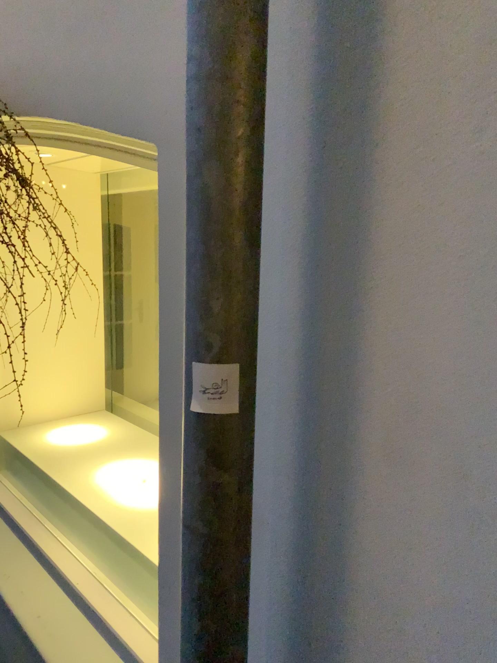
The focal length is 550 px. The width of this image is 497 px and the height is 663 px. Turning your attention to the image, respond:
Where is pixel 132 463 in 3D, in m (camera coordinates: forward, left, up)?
(1.92, 0.40, -0.49)

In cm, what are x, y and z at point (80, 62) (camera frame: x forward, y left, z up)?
(102, 31, 48)

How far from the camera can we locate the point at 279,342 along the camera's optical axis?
67 centimetres

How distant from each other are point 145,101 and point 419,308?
1.88 ft

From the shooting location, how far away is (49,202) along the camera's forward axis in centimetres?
124

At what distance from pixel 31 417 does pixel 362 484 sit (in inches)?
80.3

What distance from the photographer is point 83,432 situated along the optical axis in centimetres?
219

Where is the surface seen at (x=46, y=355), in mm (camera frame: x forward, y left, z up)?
(2199, 804, -122)

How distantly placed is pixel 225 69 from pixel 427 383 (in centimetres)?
34

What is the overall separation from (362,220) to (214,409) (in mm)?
245

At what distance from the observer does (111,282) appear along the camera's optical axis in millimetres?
2230

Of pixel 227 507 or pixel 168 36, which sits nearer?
pixel 227 507

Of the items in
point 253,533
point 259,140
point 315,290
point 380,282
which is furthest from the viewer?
point 253,533

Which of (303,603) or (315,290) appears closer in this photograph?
(315,290)

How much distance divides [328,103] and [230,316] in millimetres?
261

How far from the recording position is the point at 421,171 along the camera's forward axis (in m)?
0.51

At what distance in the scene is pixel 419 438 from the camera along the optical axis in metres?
0.54

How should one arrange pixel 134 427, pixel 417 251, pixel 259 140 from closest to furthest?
pixel 417 251
pixel 259 140
pixel 134 427

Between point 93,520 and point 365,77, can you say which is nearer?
point 365,77

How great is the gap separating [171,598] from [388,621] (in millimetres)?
480

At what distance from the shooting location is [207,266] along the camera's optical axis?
0.52 meters

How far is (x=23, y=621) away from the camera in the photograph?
1.51 m

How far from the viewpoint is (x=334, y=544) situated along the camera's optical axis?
2.07 feet
